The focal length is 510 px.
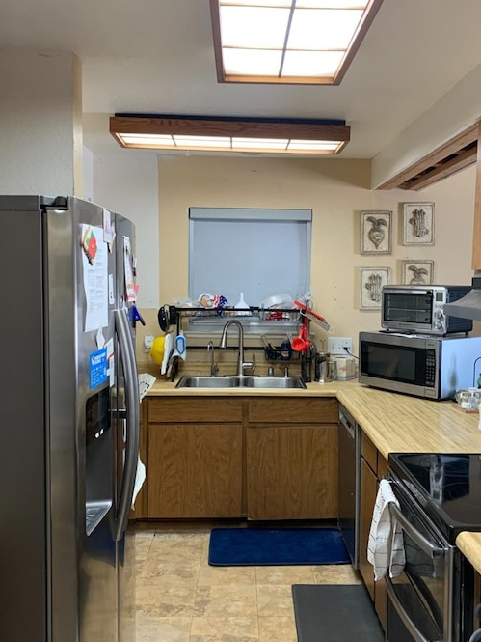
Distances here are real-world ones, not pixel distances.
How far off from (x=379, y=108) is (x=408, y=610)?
7.10 ft

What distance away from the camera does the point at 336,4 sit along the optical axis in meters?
1.45

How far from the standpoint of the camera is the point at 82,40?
73.1 inches

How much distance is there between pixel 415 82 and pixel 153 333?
2.27 metres

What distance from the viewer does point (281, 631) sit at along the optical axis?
223 centimetres

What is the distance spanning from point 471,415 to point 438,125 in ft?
4.56

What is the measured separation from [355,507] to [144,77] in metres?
2.26

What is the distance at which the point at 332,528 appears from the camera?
3.11m

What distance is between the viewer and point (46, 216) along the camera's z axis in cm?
120

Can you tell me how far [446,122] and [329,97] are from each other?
549mm

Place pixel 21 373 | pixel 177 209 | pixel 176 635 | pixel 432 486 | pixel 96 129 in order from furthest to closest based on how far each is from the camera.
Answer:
pixel 177 209 > pixel 96 129 > pixel 176 635 > pixel 432 486 > pixel 21 373

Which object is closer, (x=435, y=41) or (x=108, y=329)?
(x=108, y=329)

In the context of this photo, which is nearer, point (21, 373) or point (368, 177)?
point (21, 373)

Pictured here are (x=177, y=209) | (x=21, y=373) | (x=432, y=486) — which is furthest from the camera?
(x=177, y=209)

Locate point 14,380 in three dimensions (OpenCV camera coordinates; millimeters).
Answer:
(-533, 141, 1225)

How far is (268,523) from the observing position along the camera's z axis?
3146 millimetres

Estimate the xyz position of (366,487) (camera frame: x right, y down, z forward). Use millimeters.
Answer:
(590, 772, 2354)

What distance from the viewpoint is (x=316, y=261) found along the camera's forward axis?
141 inches

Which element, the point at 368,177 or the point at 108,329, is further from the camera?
the point at 368,177

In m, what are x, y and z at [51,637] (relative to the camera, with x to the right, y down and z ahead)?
(-0.46, 0.77, 1.27)

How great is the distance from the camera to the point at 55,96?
1982 mm

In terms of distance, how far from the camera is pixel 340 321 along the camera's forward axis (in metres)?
3.61

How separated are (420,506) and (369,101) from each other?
5.97ft
